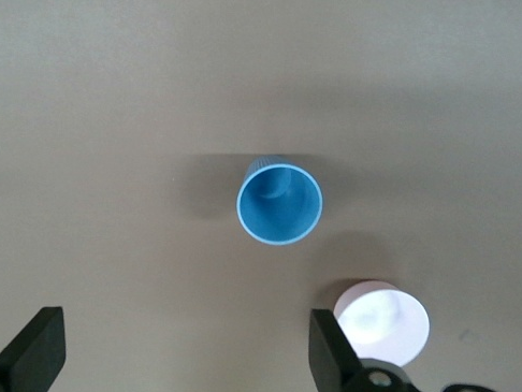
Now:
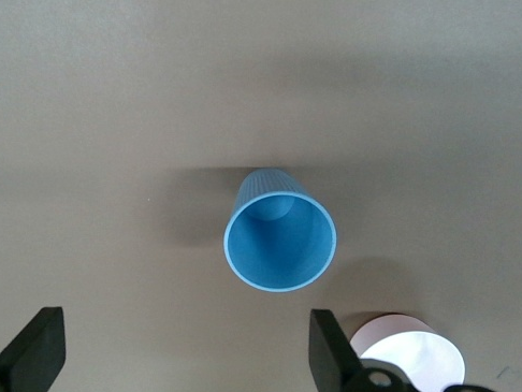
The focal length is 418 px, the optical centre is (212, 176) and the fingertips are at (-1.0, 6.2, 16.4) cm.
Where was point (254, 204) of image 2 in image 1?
[260, 175]
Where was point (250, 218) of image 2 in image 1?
[255, 194]
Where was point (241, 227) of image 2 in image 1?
[248, 197]
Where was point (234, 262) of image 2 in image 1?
[243, 218]
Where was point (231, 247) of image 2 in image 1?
[241, 207]
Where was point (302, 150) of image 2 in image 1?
[299, 141]
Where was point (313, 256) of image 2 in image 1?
[304, 217]
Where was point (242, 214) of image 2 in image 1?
[250, 183]
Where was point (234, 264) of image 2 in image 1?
[243, 219]
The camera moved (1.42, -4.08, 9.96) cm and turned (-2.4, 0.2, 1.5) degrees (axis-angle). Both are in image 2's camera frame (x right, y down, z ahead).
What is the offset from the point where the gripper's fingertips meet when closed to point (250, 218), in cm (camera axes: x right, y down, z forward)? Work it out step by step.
In image 1: (255, 194)
Lens distortion: small
With the camera's turn undone = (255, 194) rotated by (2.4, -0.2, -1.5) degrees = (254, 175)
Parallax in y = 175 - 218 = -43 px
Pixels from centre = 175 - 176 = -1 px
Depth = (focal length * move down - pixels from centre * move ahead) / parallax = (418 * (-4.08) - (-1) * 9.96) / (-43) = (-1705.44 - (-9.96)) / (-43) = -1695.48 / (-43) = 39.4 cm
Right of the camera = (x - centre x) * depth / focal length = (250 - 212) * 39.4 / 418 = 3.6 cm
Down from the camera = (y - centre y) * depth / focal length = (218 - 176) * 39.4 / 418 = 4.0 cm
Offset = (right, down, depth) - fingertips = (3.6, 4.0, 39.4) - (-1.0, 6.2, 16.4) = (4.6, -2.2, 23.0) cm
Would closing now pinch that exact spot? no
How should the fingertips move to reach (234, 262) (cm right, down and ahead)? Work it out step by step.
In image 1: (243, 218)
Lens distortion: small
With the camera's turn undone = (243, 218) rotated by (2.4, -0.2, -1.5) degrees = (242, 200)
Parallax in y = 200 - 262 = -62 px
Pixels from centre = 200 - 176 = 24 px
Depth = (focal length * move down - pixels from centre * move ahead) / parallax = (418 * (-4.08) - 24 * 9.96) / (-62) = (-1705.44 - 239.04) / (-62) = -1944.48 / (-62) = 31.4 cm
Right of the camera = (x - centre x) * depth / focal length = (234 - 212) * 31.4 / 418 = 1.7 cm
Down from the camera = (y - centre y) * depth / focal length = (262 - 176) * 31.4 / 418 = 6.5 cm
Offset = (right, down, depth) - fingertips = (1.7, 6.5, 31.4) - (-1.0, 6.2, 16.4) = (2.7, 0.3, 15.0) cm
Would closing now pinch that exact spot? no
